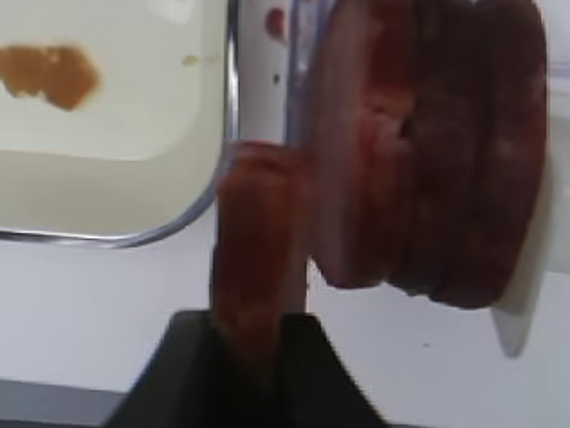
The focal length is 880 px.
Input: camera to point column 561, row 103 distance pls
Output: 19.7 centimeters.
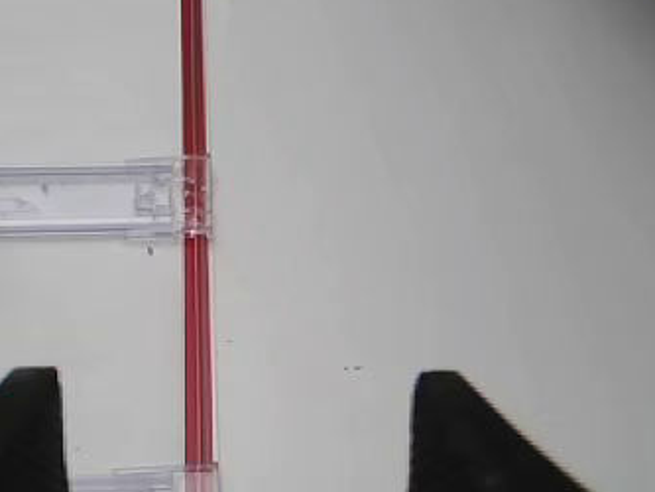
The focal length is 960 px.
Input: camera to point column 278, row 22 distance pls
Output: 46.1 centimeters.
